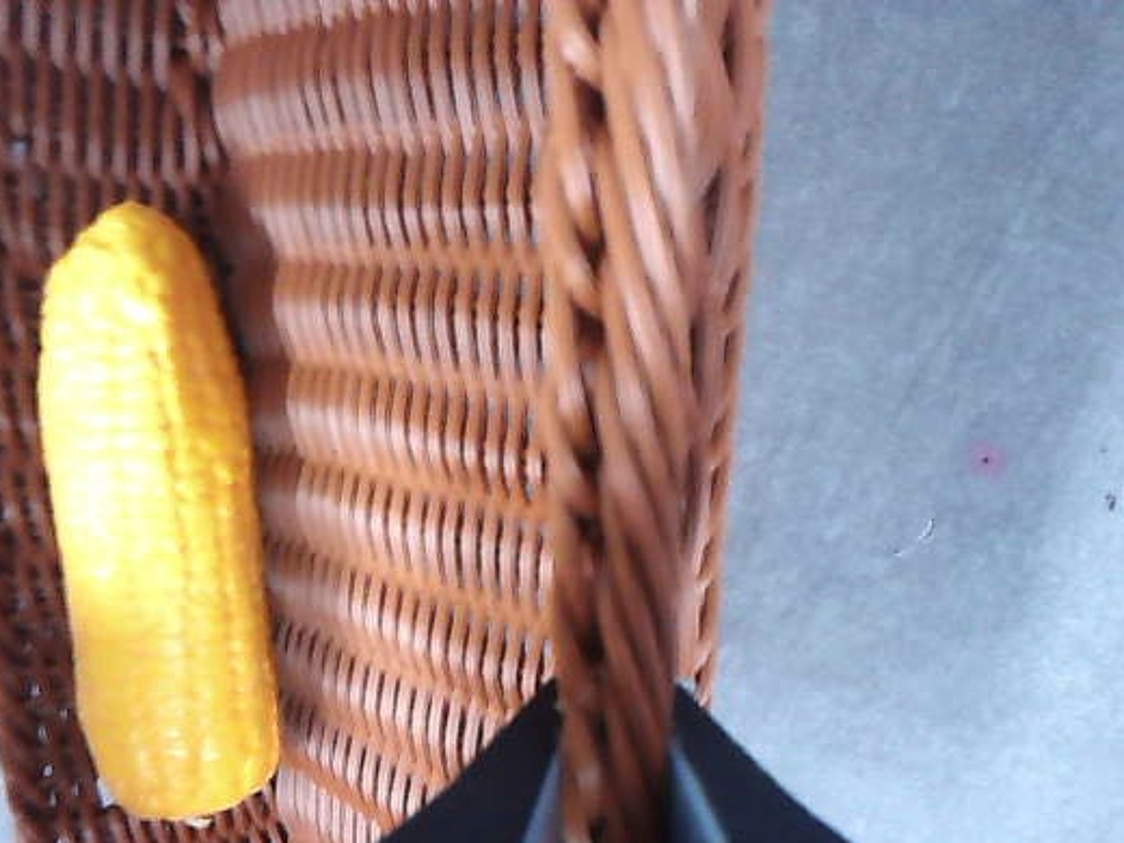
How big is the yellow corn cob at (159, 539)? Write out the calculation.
True span ≈ 13.7 cm
Endpoints: (115, 207), (196, 813)
Apparent span = √((196 - 115)² + (813 - 207)²) = 611 px
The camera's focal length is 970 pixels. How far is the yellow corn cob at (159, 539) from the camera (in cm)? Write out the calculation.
Distance from the camera = focal length × true span / apparent span = 970 × 13.7 / 611 = 21.7 cm
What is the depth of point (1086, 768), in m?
0.31
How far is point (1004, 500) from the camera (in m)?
0.30
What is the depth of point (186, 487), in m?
0.21
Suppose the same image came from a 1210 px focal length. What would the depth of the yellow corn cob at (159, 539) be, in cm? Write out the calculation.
Distance from the camera = focal length × true span / apparent span = 1210 × 13.7 / 611 = 27.1 cm
